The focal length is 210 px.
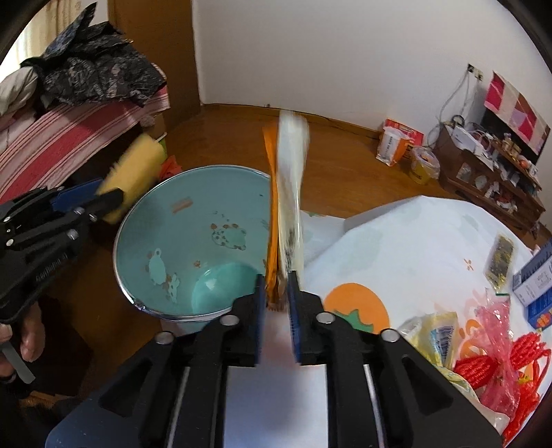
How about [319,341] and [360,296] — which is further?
[360,296]

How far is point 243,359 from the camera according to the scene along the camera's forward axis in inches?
2.51

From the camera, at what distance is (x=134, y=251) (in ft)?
0.758

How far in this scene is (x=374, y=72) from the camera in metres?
1.226

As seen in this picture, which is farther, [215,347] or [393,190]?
[393,190]

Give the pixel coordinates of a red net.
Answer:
(510, 372)

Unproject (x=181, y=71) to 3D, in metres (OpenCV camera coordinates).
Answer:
(-0.846, -1.433, 1.452)

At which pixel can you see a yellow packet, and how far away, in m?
(434,331), 0.114 m

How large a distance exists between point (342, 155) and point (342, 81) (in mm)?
697

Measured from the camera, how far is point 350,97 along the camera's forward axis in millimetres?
1484

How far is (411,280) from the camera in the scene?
16.7 cm

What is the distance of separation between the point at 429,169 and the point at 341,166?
647mm

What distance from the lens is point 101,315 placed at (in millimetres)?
637

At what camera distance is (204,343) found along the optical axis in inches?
2.47

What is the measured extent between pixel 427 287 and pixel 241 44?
6.989 feet

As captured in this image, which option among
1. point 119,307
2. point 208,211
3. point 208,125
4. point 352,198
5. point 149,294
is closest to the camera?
point 149,294

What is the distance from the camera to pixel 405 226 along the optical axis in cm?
21.0

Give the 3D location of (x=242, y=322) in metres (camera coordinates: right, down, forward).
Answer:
(-0.012, 0.038, 0.077)

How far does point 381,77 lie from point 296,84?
0.746 meters
